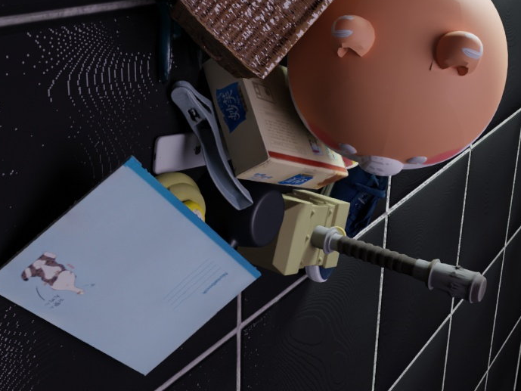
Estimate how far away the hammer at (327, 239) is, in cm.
96.1
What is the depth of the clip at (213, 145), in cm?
85.8
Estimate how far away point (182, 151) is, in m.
0.852
